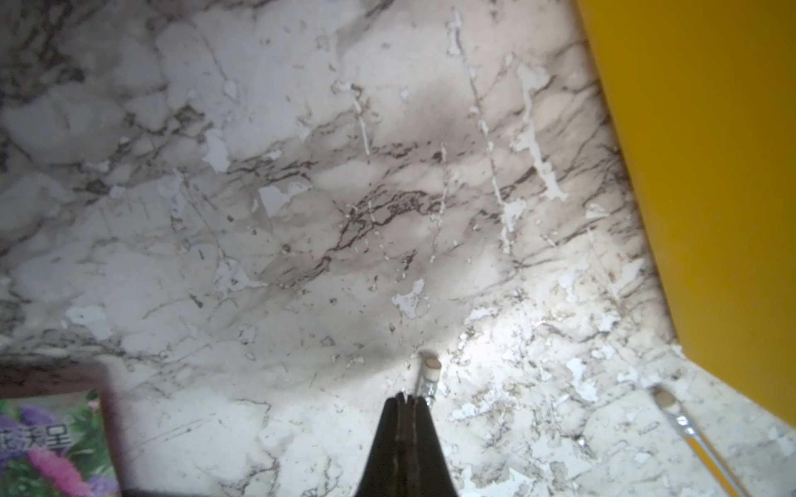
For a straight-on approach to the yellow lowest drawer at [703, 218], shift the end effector 7.9 cm to the right and 6.3 cm up.
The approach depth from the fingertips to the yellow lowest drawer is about 0.7 cm.
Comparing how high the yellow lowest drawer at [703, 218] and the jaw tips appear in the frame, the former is higher.
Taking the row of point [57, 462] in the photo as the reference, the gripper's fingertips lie above it.
